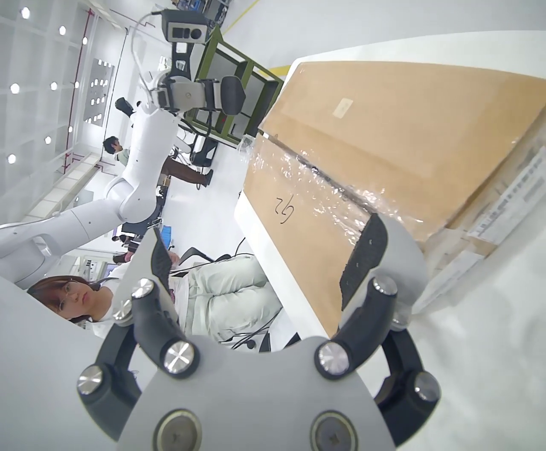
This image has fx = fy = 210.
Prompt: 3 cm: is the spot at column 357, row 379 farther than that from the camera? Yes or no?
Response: Yes.

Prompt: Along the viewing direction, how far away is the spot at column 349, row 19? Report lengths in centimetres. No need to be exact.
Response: The depth is 130 cm.

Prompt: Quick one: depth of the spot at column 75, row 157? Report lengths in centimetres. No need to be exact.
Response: 547 cm, roughly.

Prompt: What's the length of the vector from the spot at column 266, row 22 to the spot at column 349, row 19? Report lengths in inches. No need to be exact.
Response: Around 76 in, point to point.

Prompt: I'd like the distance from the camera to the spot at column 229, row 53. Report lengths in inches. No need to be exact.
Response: About 62 in from the camera.

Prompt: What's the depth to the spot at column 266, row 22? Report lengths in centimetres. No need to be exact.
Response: The spot at column 266, row 22 sits about 262 cm away.

